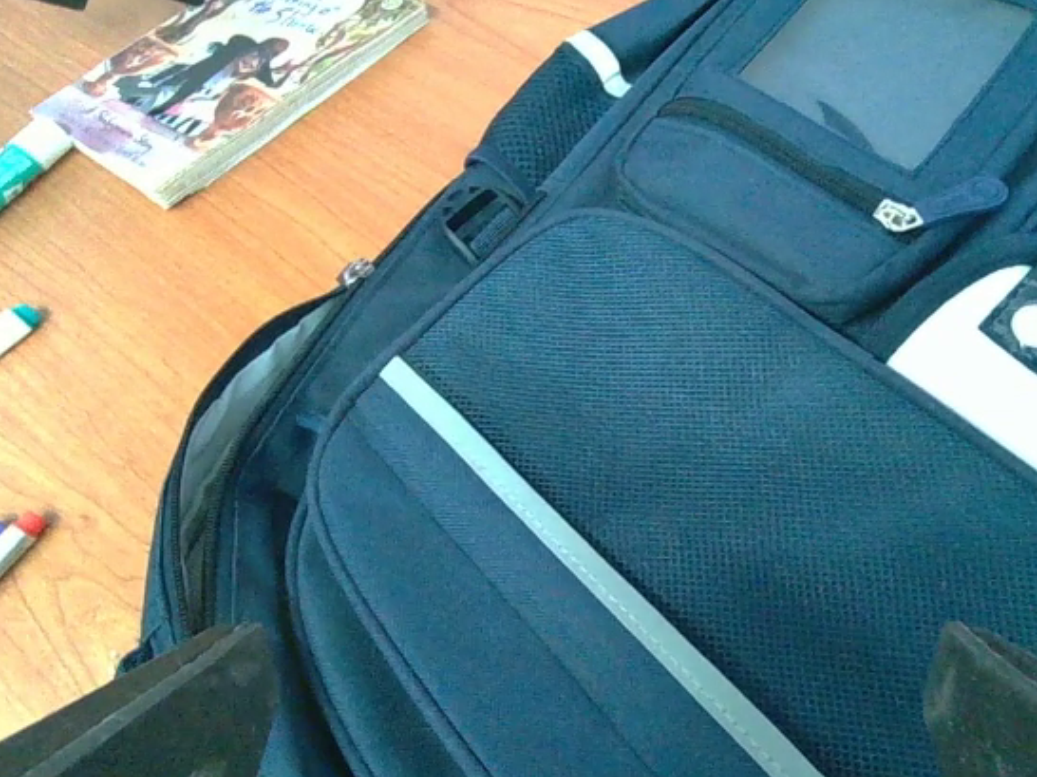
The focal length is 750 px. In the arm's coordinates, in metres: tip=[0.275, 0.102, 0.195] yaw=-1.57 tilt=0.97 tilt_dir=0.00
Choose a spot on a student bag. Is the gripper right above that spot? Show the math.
Student bag: pixel (741, 445)
Spot straight below the gripper: (599, 750)
Gap right in the picture ≈ 0.041 m
Gap up in the picture ≈ 0.082 m
Picture right, in the arm's axes = (cos(yaw), sin(yaw)) = (cos(-1.57), sin(-1.57)) = (0.001, -1.000)
Picture up, in the arm's axes = (-sin(yaw), cos(yaw)) = (1.000, 0.001)
Move = gap right · picture right + gap up · picture up = 0.041 · (0.001, -1.000) + 0.082 · (1.000, 0.001) = (0.082, -0.041) m
Goal = tip + move = (0.275, 0.102) + (0.082, -0.041) = (0.357, 0.061) m
Length of the move = √(0.082² + (-0.041)²) = 0.092 m
Lined up (within 0.02 m)? 0.092 ≥ 0.02, so no
